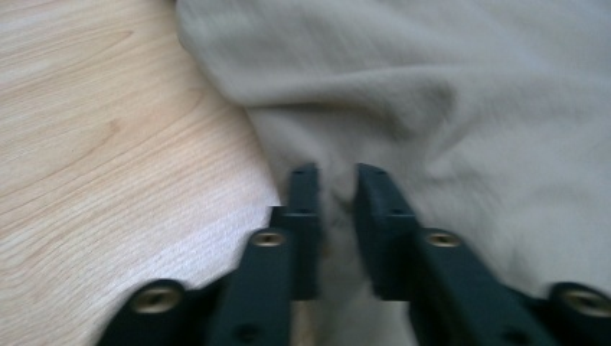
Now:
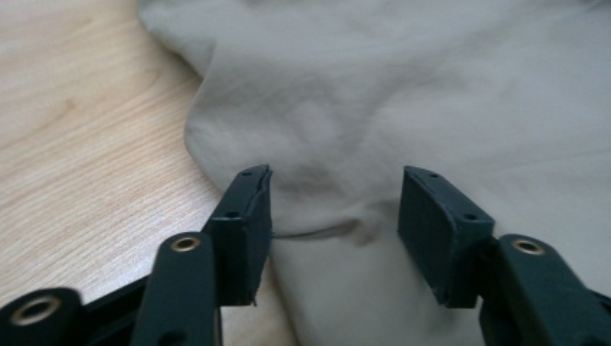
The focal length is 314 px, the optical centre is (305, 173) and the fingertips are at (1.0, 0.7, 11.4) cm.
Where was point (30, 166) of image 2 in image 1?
[77, 196]
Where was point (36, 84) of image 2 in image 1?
[80, 103]
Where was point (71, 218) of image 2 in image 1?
[120, 256]
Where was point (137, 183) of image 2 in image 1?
[188, 219]
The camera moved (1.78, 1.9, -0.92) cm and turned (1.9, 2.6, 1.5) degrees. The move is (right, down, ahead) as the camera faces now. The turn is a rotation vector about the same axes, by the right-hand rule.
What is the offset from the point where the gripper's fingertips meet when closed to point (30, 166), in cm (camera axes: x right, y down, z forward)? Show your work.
In image 1: (77, 196)
Lens distortion: small
With the camera's turn undone = (77, 196) rotated by (-1.9, -2.6, -1.5) degrees = (55, 214)
Shift in y = 214 - 166 = 48 px
Pixels from centre = 214 - 173 = 41 px
Depth = (focal length * move down - pixels from centre * move ahead) / shift = (314 * 1.9 - 41 * (-0.92)) / 48 = (596.6 - (-37.72)) / 48 = 634.32 / 48 = 13.2 cm
Right of the camera = (x - centre x) * depth / focal length = (30 - 305) * 13.2 / 314 = -11.6 cm
Down from the camera = (y - centre y) * depth / focal length = (166 - 173) * 13.2 / 314 = -0.3 cm
Offset = (right, down, depth) - fingertips = (-11.6, -0.3, 13.2) - (1.0, 0.7, 11.4) = (-12.6, -1.0, 1.8) cm
If I closed now, would that point be between the fingertips? no
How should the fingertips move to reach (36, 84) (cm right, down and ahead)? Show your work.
In image 1: (80, 103)
Lens distortion: small
With the camera's turn undone = (80, 103) rotated by (-1.9, -2.6, -1.5) degrees = (58, 118)
Shift in y = 118 - 84 = 34 px
Pixels from centre = 118 - 173 = -55 px
Depth = (focal length * move down - pixels from centre * move ahead) / shift = (314 * 1.9 - (-55) * (-0.92)) / 34 = (596.6 - 50.6) / 34 = 546 / 34 = 16.1 cm
Right of the camera ≈ -14.0 cm
Down from the camera ≈ -4.6 cm
Offset = (right, down, depth) - fingertips = (-14.0, -4.6, 16.1) - (1.0, 0.7, 11.4) = (-15.0, -5.3, 4.7) cm
If I closed now, would that point be between the fingertips? no
